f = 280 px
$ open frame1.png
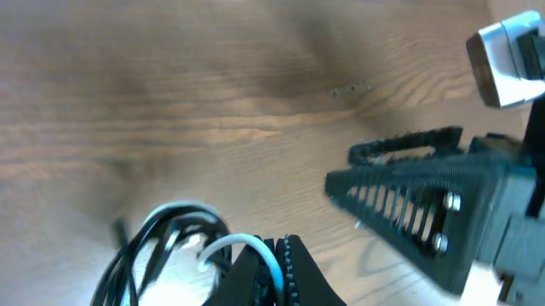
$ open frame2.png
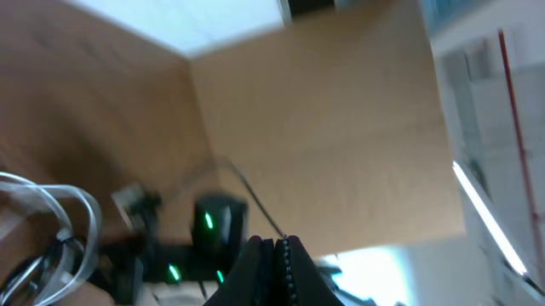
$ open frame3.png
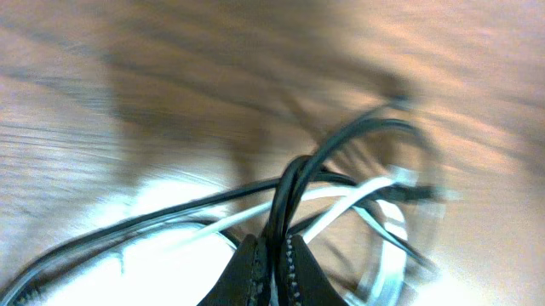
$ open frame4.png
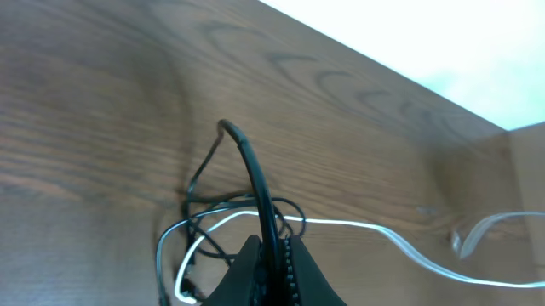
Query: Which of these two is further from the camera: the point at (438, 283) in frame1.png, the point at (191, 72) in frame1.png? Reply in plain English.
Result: The point at (191, 72) in frame1.png, it's more distant.
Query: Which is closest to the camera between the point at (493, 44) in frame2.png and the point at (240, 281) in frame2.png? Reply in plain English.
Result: The point at (240, 281) in frame2.png, by the look of it.
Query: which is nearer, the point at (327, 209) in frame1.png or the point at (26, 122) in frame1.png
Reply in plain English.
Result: That would be the point at (26, 122) in frame1.png.
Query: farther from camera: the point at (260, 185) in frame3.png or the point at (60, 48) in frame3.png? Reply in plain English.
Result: Probably the point at (260, 185) in frame3.png.
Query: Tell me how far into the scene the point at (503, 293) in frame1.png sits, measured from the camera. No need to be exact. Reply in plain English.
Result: It's 118 mm away.
